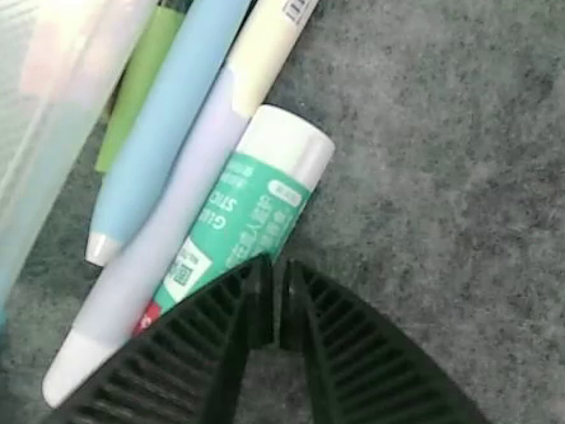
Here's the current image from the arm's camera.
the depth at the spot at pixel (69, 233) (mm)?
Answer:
135mm
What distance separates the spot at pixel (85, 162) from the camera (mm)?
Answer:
136mm
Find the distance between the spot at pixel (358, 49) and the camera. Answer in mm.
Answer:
141mm
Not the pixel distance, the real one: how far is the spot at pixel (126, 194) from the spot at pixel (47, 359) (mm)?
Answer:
42mm
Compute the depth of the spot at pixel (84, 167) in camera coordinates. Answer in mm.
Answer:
136mm
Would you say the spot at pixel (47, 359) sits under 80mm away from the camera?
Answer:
no
